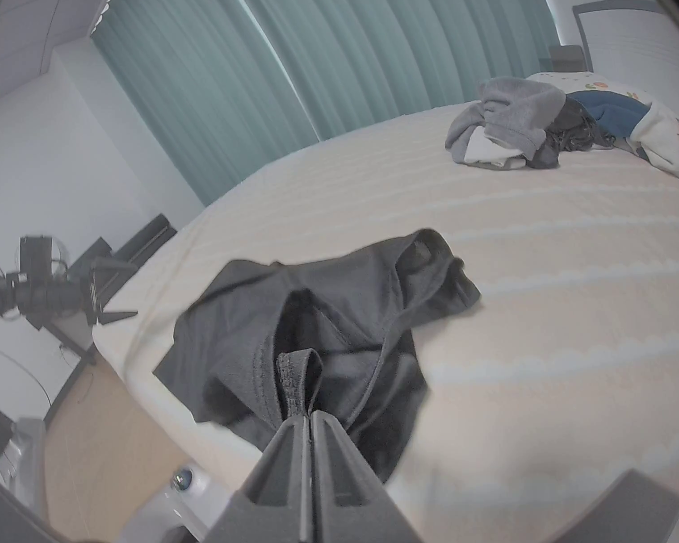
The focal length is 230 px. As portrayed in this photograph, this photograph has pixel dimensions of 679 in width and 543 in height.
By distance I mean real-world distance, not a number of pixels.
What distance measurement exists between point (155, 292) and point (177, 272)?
0.081 meters

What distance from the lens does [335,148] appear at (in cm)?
96.7

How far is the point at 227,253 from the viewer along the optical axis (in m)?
0.459

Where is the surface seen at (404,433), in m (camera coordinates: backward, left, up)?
(-0.114, -0.041, -0.091)

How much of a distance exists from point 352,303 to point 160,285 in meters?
0.581

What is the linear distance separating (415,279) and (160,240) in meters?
2.635

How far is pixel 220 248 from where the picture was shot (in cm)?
50.7

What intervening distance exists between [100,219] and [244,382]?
8.652ft

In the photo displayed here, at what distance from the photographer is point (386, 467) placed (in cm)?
10.3

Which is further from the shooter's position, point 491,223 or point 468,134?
point 468,134

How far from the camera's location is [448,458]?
101mm

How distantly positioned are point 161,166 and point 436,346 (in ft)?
9.493

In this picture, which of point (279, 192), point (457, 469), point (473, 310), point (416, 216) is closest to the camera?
point (457, 469)

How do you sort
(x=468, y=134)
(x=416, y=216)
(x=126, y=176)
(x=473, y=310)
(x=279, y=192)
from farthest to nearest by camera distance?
(x=126, y=176) > (x=279, y=192) > (x=468, y=134) > (x=416, y=216) > (x=473, y=310)

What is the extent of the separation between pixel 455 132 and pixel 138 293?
3.037 ft

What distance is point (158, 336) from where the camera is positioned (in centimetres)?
31.4

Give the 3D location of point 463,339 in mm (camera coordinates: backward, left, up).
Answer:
(-157, -91, -47)

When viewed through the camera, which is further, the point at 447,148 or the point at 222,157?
the point at 222,157

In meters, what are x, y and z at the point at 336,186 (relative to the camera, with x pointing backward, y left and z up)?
(-0.511, 0.003, 0.189)

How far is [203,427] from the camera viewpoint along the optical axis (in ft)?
0.521

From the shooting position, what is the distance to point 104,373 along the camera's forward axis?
1143mm

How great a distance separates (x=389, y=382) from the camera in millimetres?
125
